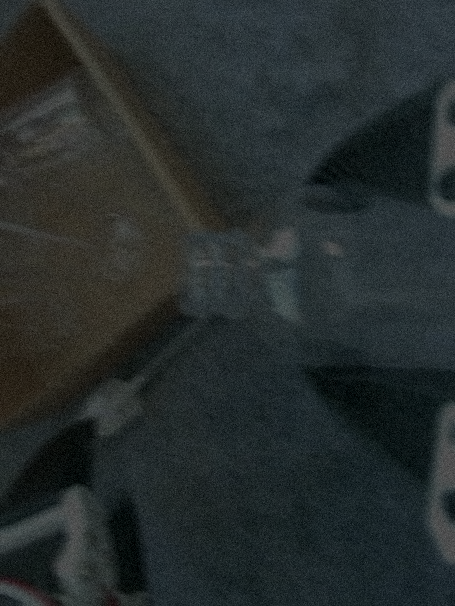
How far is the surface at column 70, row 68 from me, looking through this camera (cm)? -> 23.2
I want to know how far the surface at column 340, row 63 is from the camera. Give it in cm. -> 18.0
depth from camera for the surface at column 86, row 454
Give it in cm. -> 17.1
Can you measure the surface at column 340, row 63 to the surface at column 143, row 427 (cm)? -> 19.0
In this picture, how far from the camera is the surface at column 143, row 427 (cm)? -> 21.6
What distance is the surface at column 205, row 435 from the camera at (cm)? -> 20.2
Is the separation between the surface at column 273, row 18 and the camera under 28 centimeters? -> yes
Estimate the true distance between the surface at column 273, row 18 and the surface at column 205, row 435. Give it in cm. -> 19.3
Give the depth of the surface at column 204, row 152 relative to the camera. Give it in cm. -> 20.5
